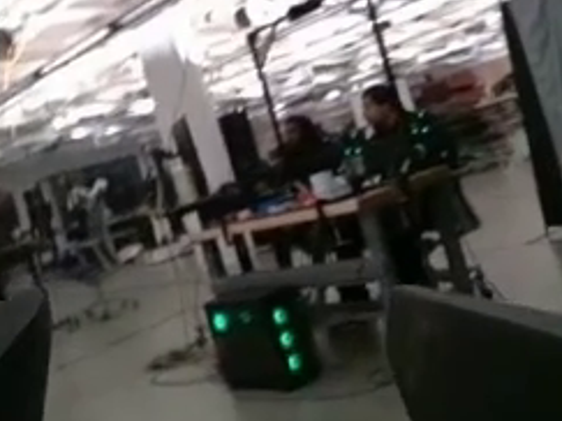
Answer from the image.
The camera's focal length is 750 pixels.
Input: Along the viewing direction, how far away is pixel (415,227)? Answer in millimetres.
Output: 3857 millimetres
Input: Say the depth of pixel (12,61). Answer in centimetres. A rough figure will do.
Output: 529 centimetres
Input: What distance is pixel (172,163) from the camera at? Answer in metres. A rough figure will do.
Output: 4.83 metres
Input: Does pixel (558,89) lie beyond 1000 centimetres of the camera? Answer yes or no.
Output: No
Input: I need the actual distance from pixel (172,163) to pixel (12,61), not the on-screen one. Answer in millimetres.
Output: 1561 millimetres
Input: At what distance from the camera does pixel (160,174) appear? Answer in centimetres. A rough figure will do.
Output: 487 centimetres
